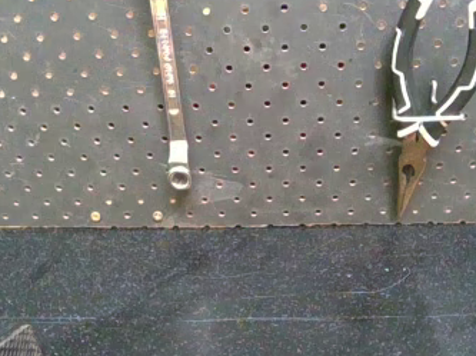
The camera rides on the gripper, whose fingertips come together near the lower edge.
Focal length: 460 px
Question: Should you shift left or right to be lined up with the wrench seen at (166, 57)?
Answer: left

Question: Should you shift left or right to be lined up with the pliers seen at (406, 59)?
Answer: right

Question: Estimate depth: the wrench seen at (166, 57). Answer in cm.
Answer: 30.9 cm

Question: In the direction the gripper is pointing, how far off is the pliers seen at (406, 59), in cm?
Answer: 23.5 cm

